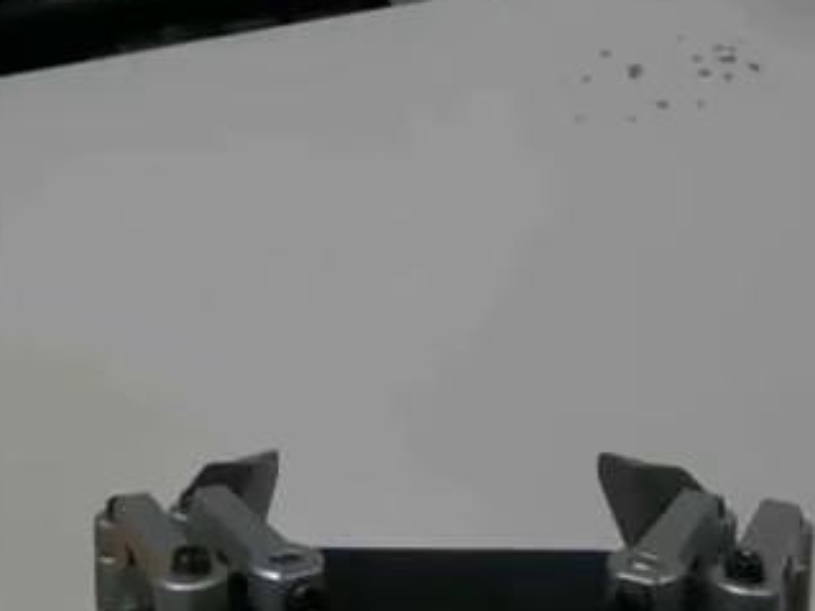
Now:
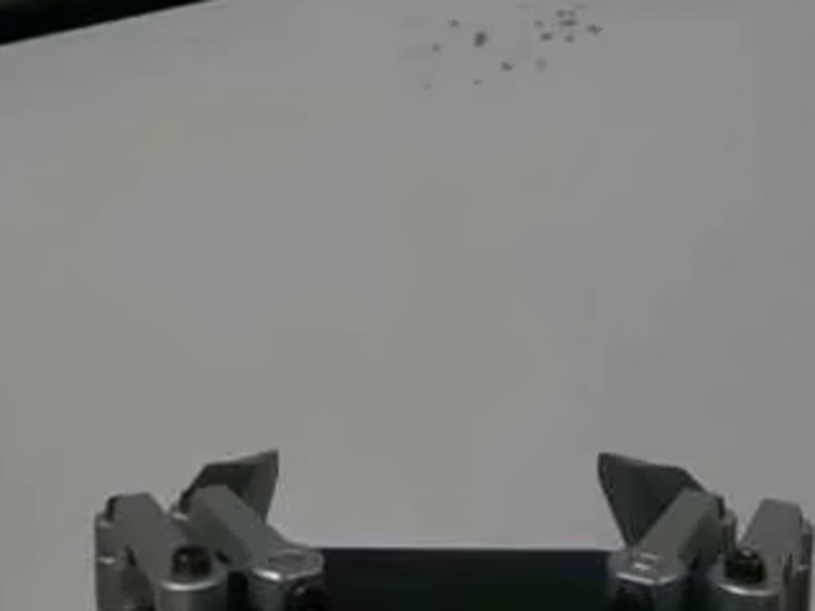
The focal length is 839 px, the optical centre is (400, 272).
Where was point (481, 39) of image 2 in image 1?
[633, 73]
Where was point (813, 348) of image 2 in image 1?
out of view
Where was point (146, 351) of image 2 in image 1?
[301, 374]
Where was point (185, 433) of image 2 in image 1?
[340, 462]
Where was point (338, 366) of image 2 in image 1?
[491, 409]
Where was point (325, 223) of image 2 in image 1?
[476, 257]
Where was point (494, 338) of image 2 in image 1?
[650, 394]
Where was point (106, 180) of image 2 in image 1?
[258, 194]
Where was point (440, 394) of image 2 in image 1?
[595, 448]
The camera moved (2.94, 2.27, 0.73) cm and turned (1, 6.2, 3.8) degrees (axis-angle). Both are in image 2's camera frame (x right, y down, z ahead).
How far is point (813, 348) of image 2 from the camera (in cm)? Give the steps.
Same point in image 1: out of view, so can't triangulate
Depth: about 30.6 cm
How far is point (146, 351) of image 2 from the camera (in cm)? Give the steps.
Same point in image 1: (301, 374)
Lens distortion: small
With the camera's turn undone = (301, 374) rotated by (-1, -6.2, -3.8) degrees = (215, 400)
Parallax in x = 215 - 146 = 69 px
Pixels from centre = 215 - 400 = -185 px
Depth = (focal length * move right - pixels from centre * move ahead) / parallax = (839 * 2.94 - (-185) * 0.73) / 69 = (2466.66 - (-135.05)) / 69 = 2601.71 / 69 = 37.7 cm
